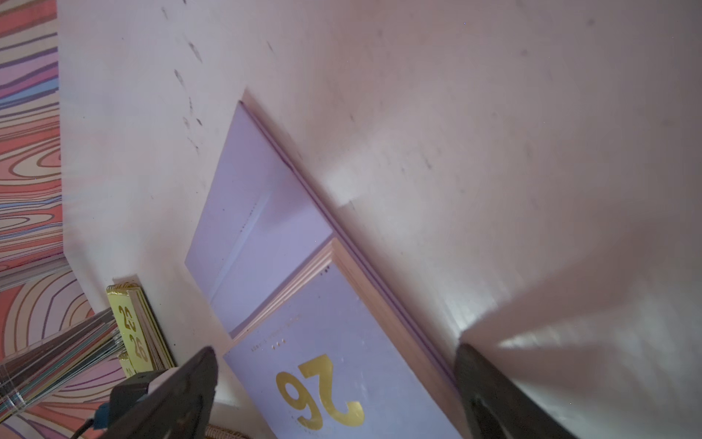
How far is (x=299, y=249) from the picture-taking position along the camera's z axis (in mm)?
125

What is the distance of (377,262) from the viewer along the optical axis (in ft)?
0.347

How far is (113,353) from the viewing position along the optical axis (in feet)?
1.456

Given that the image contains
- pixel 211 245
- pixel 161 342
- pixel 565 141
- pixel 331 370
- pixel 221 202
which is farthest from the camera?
pixel 161 342

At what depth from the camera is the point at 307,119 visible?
0.334 feet

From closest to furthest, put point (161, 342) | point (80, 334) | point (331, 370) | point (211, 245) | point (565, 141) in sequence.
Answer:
point (565, 141)
point (331, 370)
point (211, 245)
point (161, 342)
point (80, 334)

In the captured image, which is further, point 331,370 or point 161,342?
point 161,342

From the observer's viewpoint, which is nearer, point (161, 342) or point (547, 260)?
point (547, 260)

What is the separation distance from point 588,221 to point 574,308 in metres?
0.025

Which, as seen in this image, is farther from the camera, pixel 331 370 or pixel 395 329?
pixel 331 370

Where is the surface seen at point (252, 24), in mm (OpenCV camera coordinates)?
(-42, -77, 103)

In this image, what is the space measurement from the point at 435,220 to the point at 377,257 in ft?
0.095

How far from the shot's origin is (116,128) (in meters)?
0.210

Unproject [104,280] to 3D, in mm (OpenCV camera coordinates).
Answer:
(-467, 108, 442)

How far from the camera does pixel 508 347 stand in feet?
0.290

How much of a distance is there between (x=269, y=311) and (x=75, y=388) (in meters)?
0.874

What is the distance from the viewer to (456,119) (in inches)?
2.98

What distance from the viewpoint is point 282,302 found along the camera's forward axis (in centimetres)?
13.7

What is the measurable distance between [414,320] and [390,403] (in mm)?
38

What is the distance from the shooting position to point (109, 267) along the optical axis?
1.270 ft

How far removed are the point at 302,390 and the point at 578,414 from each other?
12.9cm

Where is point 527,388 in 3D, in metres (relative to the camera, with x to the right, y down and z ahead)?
(0.061, 0.055, 0.089)

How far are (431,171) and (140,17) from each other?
19.4 cm
